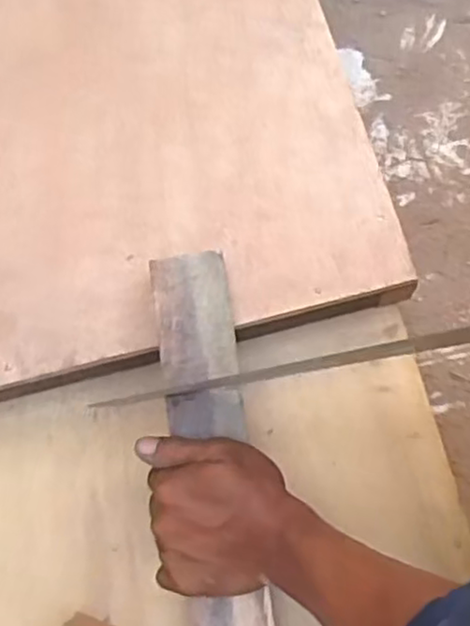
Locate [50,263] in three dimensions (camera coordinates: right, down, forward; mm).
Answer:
(-148, -42, 547)

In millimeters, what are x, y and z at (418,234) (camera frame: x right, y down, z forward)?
(183, -79, 650)

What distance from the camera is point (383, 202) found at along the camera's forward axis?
54.5cm

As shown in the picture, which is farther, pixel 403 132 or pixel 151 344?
pixel 403 132

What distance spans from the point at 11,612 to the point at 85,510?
0.09m

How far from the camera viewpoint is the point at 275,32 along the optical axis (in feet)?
1.97

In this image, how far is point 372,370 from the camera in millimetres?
562

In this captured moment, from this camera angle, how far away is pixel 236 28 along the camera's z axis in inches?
23.85

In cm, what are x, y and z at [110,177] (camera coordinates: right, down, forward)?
(-10.5, -11.6, 56.5)

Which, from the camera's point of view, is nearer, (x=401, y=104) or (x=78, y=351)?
(x=78, y=351)

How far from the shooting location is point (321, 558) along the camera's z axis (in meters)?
0.39

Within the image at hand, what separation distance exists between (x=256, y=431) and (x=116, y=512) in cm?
12.4

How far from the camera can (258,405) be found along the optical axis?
55.5cm

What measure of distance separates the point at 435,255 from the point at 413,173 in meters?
0.09

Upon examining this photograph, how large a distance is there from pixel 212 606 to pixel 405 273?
280 mm

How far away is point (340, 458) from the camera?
0.54 meters

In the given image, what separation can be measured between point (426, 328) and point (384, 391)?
10.5 centimetres

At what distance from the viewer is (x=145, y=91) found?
0.59 metres

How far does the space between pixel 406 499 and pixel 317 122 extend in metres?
0.32

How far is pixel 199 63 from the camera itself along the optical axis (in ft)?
1.96

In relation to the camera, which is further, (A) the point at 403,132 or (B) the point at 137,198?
(A) the point at 403,132
